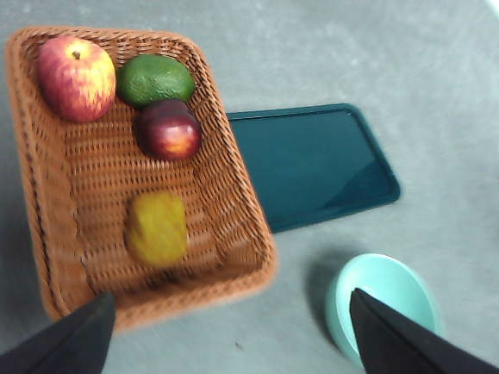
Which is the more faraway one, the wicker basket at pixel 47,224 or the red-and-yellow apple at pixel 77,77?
The red-and-yellow apple is deeper.
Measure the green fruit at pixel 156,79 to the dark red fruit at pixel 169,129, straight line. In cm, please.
Roughly 6.2 centimetres in a straight line.
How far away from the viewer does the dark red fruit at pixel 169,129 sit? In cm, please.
It's 37.7 centimetres away.
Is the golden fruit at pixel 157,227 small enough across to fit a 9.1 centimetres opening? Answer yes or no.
yes
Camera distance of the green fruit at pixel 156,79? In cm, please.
Roughly 40.0 centimetres from the viewpoint.
